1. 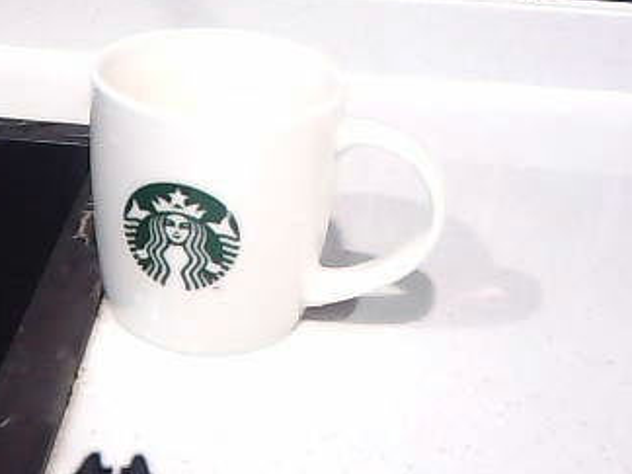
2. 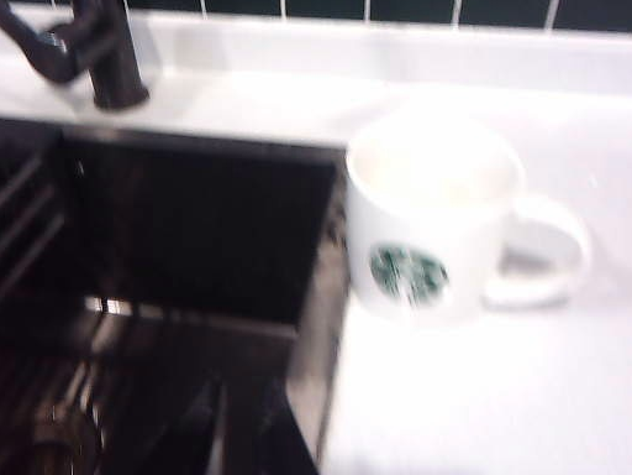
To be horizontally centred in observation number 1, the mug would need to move right.
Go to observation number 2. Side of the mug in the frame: right.
